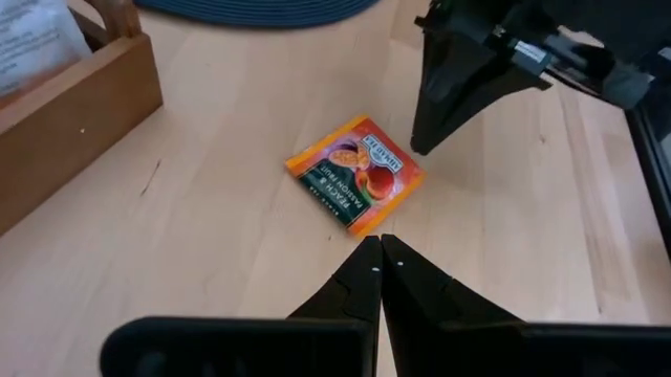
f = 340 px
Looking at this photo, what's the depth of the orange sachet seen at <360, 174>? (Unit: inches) 8.5 in.
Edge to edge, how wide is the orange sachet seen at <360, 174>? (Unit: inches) 2.5 in.
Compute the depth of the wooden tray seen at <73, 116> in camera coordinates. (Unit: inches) 5.7 in.
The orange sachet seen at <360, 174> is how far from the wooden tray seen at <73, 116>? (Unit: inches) 5.8 in.
